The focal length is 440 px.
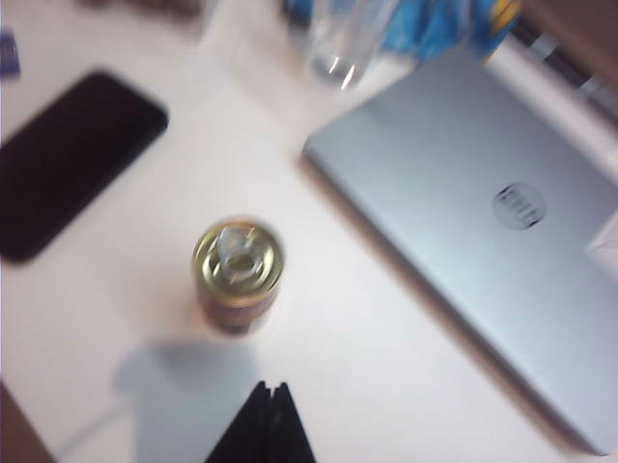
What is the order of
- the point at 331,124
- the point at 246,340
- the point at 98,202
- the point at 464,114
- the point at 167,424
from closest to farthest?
the point at 167,424 → the point at 246,340 → the point at 98,202 → the point at 331,124 → the point at 464,114

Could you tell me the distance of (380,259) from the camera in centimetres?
35.6

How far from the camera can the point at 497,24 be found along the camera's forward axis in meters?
0.453

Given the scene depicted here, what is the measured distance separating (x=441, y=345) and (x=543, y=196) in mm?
166

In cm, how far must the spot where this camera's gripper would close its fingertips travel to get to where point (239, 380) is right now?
21.5

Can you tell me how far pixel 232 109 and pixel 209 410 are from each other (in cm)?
25.0

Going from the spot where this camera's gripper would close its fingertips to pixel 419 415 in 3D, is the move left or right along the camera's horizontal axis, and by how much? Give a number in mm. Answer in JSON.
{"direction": "right", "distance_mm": 82}

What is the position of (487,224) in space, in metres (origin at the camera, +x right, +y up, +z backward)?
(0.142, 0.005, -0.364)

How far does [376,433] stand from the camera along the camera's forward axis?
0.976 feet

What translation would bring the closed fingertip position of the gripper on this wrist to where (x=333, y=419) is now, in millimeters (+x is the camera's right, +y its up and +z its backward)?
(22, -90, -201)

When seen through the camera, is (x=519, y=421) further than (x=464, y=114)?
No

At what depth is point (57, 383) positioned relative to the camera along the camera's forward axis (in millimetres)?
277

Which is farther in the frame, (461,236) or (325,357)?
(461,236)

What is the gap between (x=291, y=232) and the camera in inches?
13.86

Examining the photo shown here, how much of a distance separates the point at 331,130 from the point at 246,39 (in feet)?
0.470

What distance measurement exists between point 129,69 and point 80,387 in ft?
0.881

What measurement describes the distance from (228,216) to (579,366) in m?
0.286

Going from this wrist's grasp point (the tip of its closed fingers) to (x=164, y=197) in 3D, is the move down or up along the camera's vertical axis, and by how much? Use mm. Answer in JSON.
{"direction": "up", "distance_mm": 63}

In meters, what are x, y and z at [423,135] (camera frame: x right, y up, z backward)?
(0.097, 0.085, -0.393)

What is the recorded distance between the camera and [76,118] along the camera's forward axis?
13.77 inches

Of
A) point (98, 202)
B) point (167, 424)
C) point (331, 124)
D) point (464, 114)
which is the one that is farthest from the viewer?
point (464, 114)

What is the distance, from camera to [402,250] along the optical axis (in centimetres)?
34.5

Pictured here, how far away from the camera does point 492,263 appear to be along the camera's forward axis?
348 millimetres

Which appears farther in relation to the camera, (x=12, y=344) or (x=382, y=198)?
(x=382, y=198)

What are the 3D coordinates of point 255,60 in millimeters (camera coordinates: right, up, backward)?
(-57, 164, -425)

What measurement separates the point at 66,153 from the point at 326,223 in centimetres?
20.7

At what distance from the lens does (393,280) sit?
0.350 m
